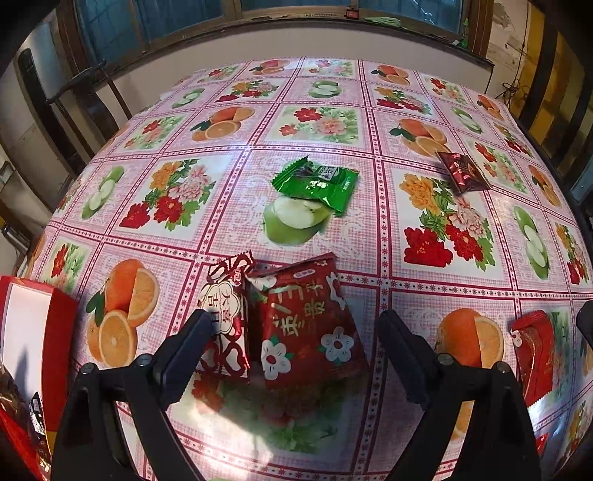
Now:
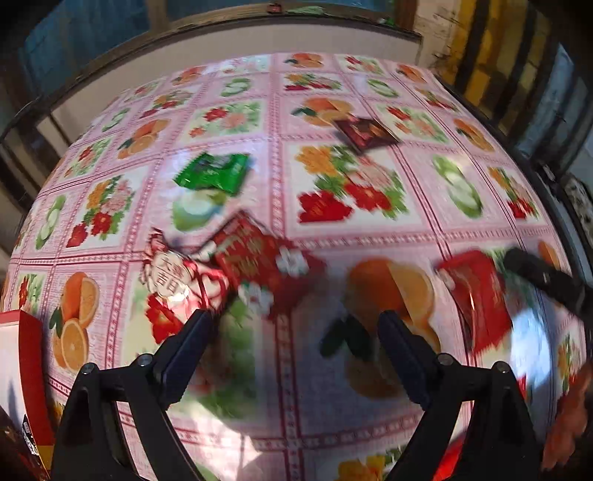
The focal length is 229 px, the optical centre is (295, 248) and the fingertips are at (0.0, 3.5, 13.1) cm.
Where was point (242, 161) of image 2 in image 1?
[351, 178]
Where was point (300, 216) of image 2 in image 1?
[406, 253]
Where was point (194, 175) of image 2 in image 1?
[294, 181]
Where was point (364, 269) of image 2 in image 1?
[455, 319]
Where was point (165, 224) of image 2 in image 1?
[253, 229]
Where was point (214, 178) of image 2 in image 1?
[320, 191]
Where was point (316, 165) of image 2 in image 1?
[420, 198]
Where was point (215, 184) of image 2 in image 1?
[320, 198]
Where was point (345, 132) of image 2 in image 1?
[447, 167]
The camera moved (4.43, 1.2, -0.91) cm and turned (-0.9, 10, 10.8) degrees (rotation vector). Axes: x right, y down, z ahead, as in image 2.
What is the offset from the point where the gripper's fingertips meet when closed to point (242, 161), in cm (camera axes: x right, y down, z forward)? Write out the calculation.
Same point in image 1: (351, 178)
Lens distortion: too large to triangulate
Estimated depth ~ 17.0 cm
Right of the camera ~ -4.2 cm
Down from the camera ~ -7.0 cm
Offset = (right, down, depth) - fingertips = (-4.2, -7.0, 17.0) - (0.0, 3.5, 13.1) = (-4.2, -10.5, 3.9) cm
Between the fingers? no
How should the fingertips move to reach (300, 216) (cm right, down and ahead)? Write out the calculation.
Same point in image 1: (406, 253)
Lens distortion: too large to triangulate
Estimated depth ~ 16.0 cm
Right of the camera = (x - centre x) * depth / focal length = (300 - 295) * 16.0 / 229 = 0.3 cm
Down from the camera = (y - centre y) * depth / focal length = (216 - 248) * 16.0 / 229 = -2.2 cm
Offset = (right, down, depth) - fingertips = (0.3, -2.2, 16.0) - (0.0, 3.5, 13.1) = (0.3, -5.7, 2.9) cm
Between the fingers? no
